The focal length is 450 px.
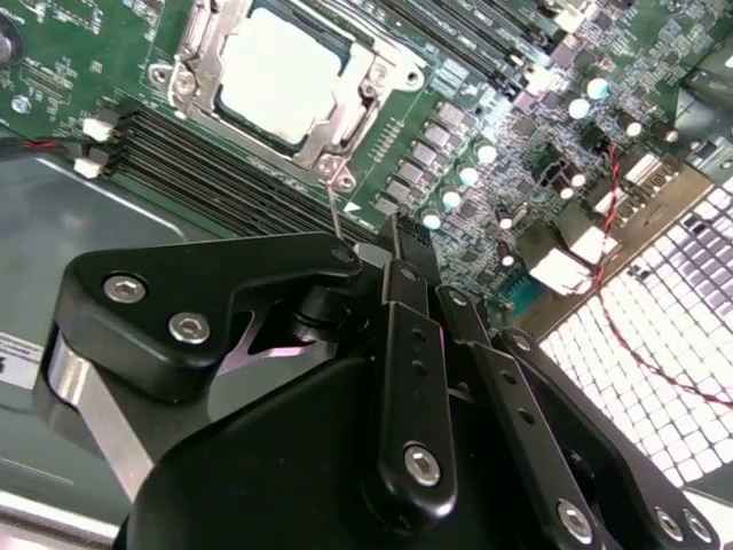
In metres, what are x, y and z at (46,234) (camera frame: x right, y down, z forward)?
(-0.134, -0.016, 0.189)

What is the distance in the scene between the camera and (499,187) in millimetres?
216

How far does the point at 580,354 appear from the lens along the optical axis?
0.195m

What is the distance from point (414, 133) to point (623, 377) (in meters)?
0.132

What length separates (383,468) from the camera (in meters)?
0.061

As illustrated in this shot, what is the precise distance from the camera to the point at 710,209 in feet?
0.559

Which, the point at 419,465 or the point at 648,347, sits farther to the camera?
the point at 648,347

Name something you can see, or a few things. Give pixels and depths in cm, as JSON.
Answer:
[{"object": "thin locking lever", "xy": [333, 211], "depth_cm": 22.6}, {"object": "cpu cover", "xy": [369, 84], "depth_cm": 18.8}]

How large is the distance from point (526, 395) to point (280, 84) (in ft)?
0.514

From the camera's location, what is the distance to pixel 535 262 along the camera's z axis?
209 millimetres

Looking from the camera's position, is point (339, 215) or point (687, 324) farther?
point (339, 215)

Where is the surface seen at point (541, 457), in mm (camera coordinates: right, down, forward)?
(29, 31, 75)

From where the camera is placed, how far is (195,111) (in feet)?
0.659

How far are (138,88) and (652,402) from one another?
242mm

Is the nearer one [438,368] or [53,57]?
[438,368]

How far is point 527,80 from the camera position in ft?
0.584

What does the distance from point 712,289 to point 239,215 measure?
20.3cm

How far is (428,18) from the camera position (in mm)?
177
